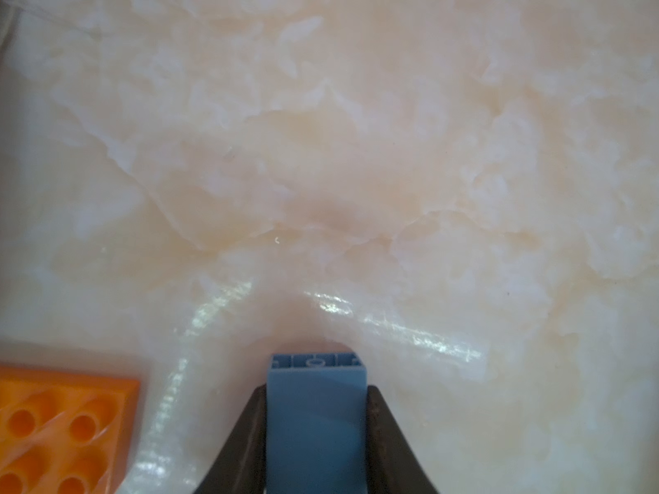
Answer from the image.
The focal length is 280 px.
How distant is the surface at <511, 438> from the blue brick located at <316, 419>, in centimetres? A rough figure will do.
9 cm
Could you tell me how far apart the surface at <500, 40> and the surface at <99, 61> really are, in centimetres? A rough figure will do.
16 cm
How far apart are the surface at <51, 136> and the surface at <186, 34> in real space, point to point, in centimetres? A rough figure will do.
6 cm
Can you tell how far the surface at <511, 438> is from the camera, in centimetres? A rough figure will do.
12 cm
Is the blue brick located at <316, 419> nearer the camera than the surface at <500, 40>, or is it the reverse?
the blue brick located at <316, 419>
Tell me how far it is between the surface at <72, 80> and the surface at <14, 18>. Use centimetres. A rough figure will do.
3 cm
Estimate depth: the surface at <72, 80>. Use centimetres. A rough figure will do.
9 cm
